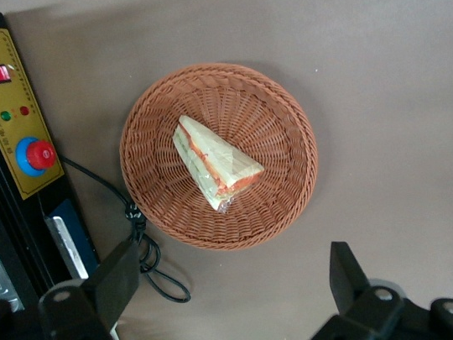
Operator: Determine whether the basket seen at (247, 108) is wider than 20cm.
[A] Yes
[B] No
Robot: [A] Yes
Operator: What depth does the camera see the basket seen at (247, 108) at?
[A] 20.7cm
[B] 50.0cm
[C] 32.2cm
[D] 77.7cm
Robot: [B] 50.0cm
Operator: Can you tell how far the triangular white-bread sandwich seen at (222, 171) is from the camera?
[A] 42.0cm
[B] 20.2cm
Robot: [A] 42.0cm
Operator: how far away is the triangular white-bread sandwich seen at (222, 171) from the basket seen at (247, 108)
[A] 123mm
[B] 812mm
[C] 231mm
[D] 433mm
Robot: [A] 123mm
